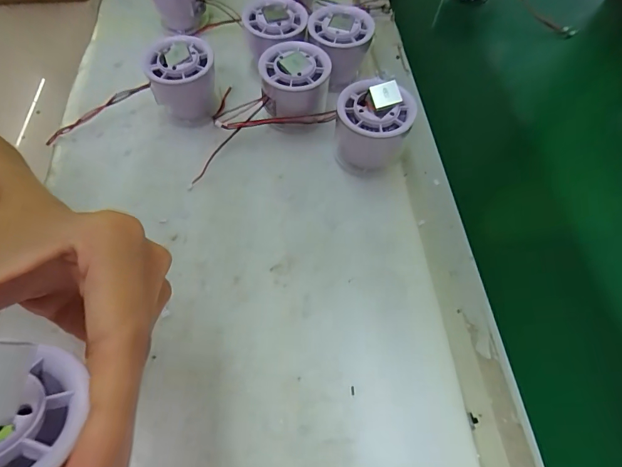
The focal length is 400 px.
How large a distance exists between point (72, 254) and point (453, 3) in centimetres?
54.6

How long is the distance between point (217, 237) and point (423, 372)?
167 mm

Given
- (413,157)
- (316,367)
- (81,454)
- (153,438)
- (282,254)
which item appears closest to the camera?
(81,454)

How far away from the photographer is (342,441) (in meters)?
0.235

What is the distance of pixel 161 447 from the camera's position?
0.225 meters

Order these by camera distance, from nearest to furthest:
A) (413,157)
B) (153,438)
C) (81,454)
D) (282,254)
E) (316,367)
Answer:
(81,454), (153,438), (316,367), (282,254), (413,157)

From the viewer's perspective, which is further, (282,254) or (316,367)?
(282,254)

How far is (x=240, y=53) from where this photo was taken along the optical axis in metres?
0.390

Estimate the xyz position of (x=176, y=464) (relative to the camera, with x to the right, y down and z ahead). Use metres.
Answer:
(-0.075, 0.127, 0.224)

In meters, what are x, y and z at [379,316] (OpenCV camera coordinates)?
(0.046, 0.055, 0.274)

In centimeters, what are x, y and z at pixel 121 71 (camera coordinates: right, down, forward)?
(-19.2, -16.5, 38.1)

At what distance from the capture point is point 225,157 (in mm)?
326

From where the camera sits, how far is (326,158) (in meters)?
0.326

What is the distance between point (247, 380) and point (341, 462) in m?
0.069

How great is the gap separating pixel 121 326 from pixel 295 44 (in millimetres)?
283

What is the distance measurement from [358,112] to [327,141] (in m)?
0.052

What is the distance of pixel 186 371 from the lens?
0.806 feet

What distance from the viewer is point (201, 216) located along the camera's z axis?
0.984 ft

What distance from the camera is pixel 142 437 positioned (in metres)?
0.224

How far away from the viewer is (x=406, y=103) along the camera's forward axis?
290 mm

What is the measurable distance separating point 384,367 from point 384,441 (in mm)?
41

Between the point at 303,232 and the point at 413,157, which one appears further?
the point at 413,157

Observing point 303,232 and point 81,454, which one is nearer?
point 81,454
